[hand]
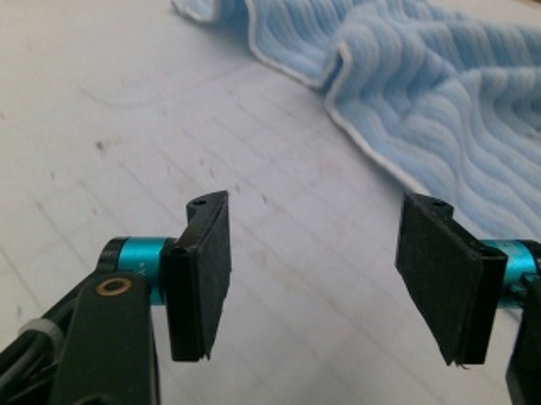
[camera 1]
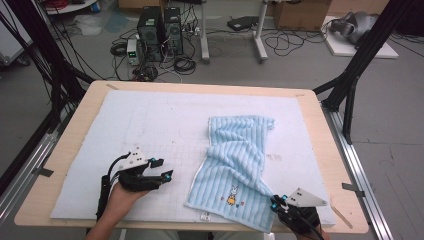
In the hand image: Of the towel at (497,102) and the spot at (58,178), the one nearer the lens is the spot at (58,178).
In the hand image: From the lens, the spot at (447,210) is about 9.1 centimeters away.
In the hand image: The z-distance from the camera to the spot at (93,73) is 22.8 centimeters.
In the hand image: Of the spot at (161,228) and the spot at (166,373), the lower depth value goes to the spot at (166,373).
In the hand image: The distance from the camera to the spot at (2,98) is 20.2 centimeters.
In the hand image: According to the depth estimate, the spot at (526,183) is 20.2 centimeters from the camera.
